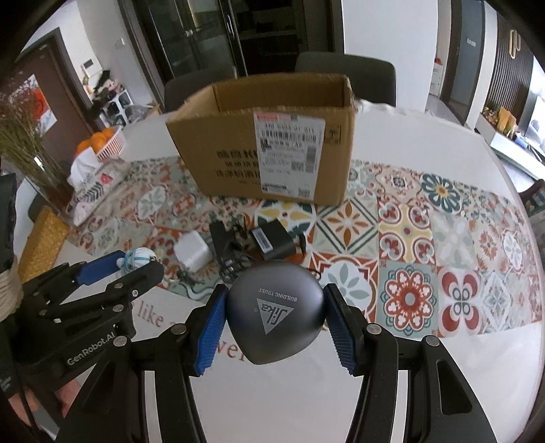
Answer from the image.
- When you look at this picture and think about how far things are from the camera, which would you say is nearer, the spot at pixel x=282, y=239 or the spot at pixel x=405, y=176?
- The closer one is the spot at pixel x=282, y=239.
- From the camera's point of view, is the spot at pixel x=213, y=266 or the spot at pixel x=395, y=305 farther away?
- The spot at pixel x=213, y=266 is the more distant one.
- Length of the straight line joining the spot at pixel x=383, y=202 and the spot at pixel x=213, y=266?
- Roughly 27.0 cm.
- What's the straight distance from the spot at pixel x=329, y=235 over to the spot at pixel x=405, y=176?
- It comes to 19.6 cm.
- How far does the camera sit from the spot at pixel x=433, y=235?
- The depth is 25.0 cm.
